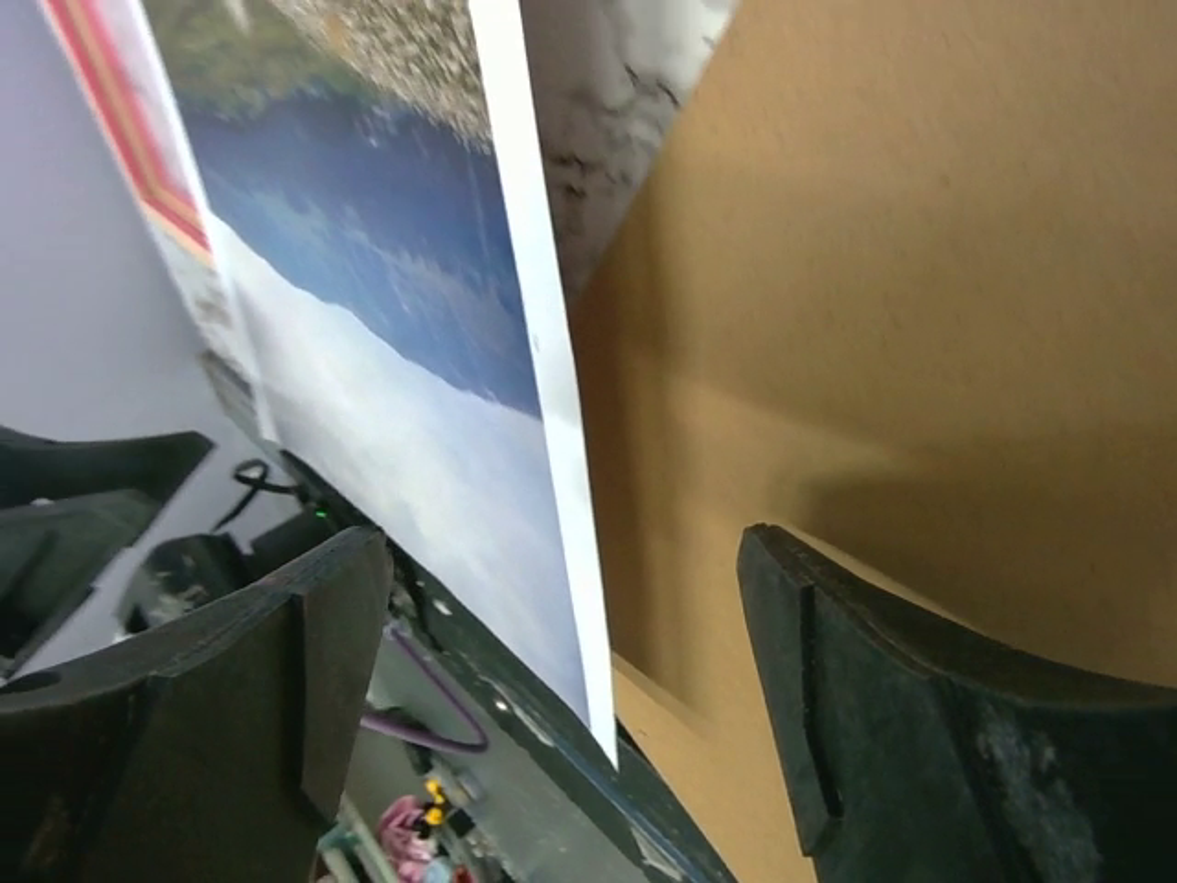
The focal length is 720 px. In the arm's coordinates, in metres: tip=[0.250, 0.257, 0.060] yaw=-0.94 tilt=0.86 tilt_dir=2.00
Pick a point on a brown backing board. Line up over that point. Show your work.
Brown backing board: at (876, 317)
Spot straight below the gripper: (701, 450)
Offset right in the image ≈ 0.032 m
Offset up in the image ≈ 0.051 m
Image right, in the arm's axes = (cos(yaw), sin(yaw)) = (cos(-0.94), sin(-0.94)) = (0.590, -0.808)
Image up, in the arm's axes = (-sin(yaw), cos(yaw)) = (0.808, 0.590)
Move = offset right × image right + offset up × image up = 0.032 × (0.590, -0.808) + 0.051 × (0.808, 0.590) = (0.060, 0.004) m
New position = tip + move = (0.250, 0.257) + (0.060, 0.004) = (0.310, 0.261) m
Distance to move = √(0.060² + 0.004²) = 0.060 m
Lined up before moving (within 0.02 m)? 0.060 ≥ 0.02, so no
